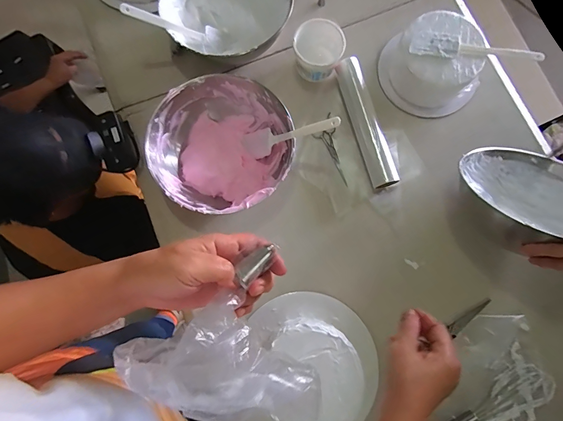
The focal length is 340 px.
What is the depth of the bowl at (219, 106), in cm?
59.5
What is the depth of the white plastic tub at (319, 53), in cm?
63.7
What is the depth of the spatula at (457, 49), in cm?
58.5
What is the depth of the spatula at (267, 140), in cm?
55.6
